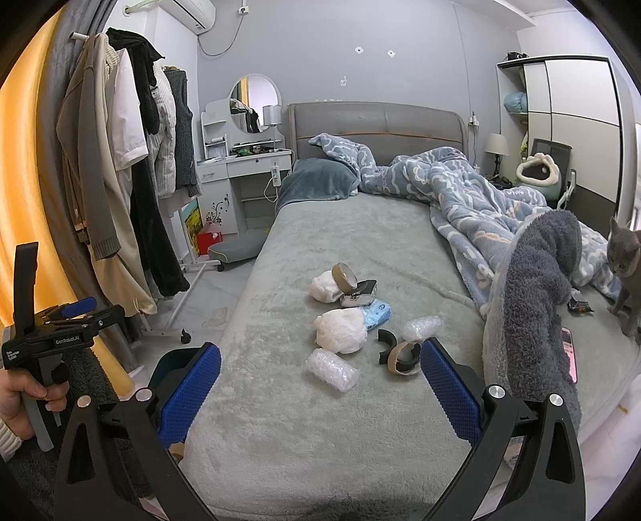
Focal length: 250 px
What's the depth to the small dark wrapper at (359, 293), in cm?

about 38.8 centimetres

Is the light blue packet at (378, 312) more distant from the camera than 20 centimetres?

yes

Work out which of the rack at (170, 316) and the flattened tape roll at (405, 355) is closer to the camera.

the flattened tape roll

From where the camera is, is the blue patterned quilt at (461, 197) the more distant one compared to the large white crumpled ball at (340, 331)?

yes

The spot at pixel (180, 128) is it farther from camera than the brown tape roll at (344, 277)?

yes

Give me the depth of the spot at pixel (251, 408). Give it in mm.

about 247 millimetres

